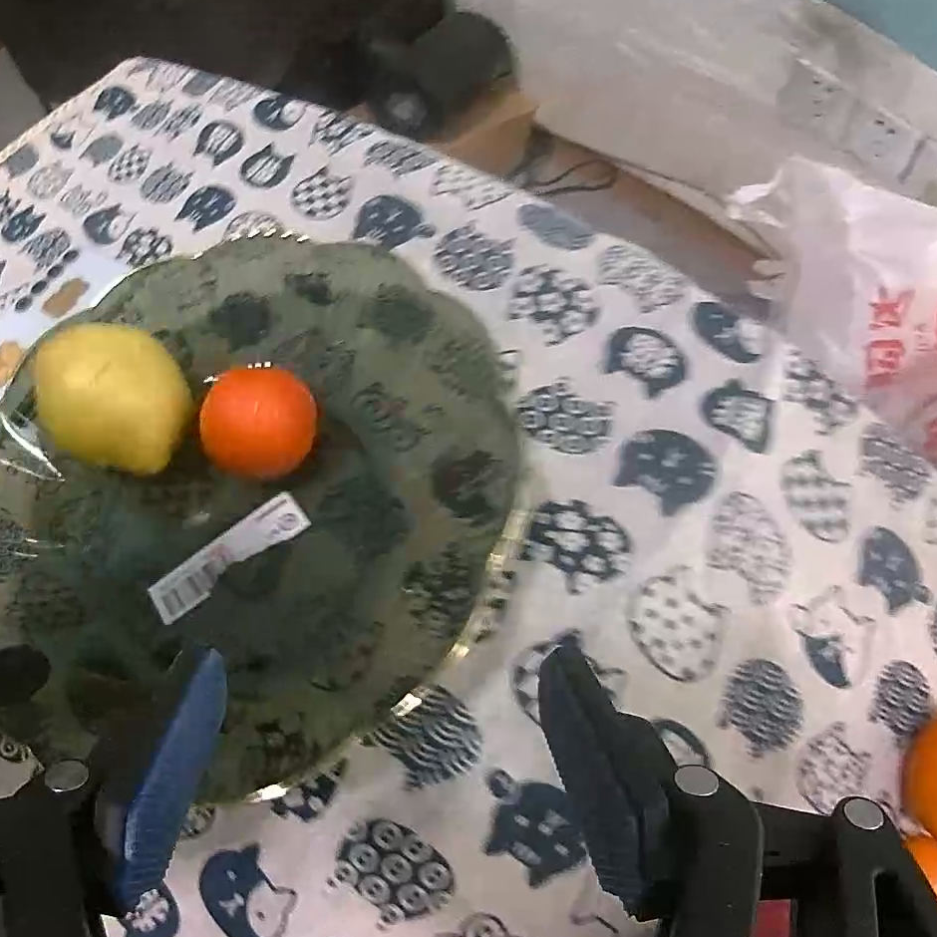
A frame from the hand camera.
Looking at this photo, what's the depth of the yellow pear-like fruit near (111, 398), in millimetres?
235 millimetres
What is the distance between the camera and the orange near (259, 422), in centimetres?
23.1 centimetres
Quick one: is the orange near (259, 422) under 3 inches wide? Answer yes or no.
yes
